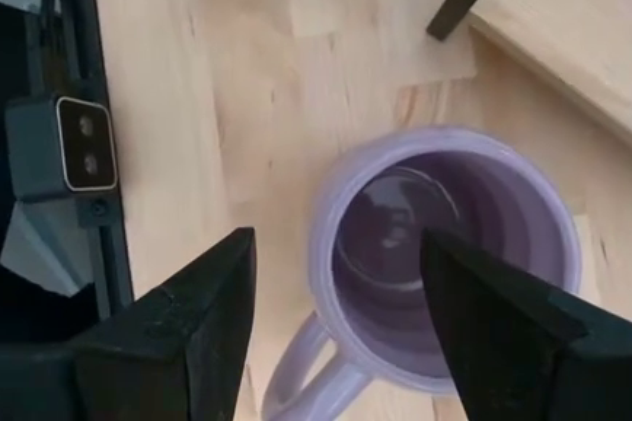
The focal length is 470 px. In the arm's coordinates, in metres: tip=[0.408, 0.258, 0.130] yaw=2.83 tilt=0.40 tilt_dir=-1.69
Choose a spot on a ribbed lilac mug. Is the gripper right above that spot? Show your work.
Ribbed lilac mug: pixel (390, 226)
Spot straight below the gripper: (342, 229)
Gap right in the image ≈ 0.027 m
Gap up in the image ≈ -0.009 m
Image right, in the arm's axes = (cos(yaw), sin(yaw)) = (cos(2.83), sin(2.83)) = (-0.952, 0.307)
Image up, in the arm's axes = (-sin(yaw), cos(yaw)) = (-0.307, -0.952)
Move = gap right * image right + gap up * image up = 0.027 * (-0.952, 0.307) + (-0.009) * (-0.307, -0.952) = (-0.023, 0.017) m
Goal = tip + move = (0.408, 0.258) + (-0.023, 0.017) = (0.385, 0.275) m
Length of the move = sqrt((-0.023)^2 + 0.017^2) = 0.029 m
Lined up (within 0.02 m)? 0.029 >= 0.02, so no
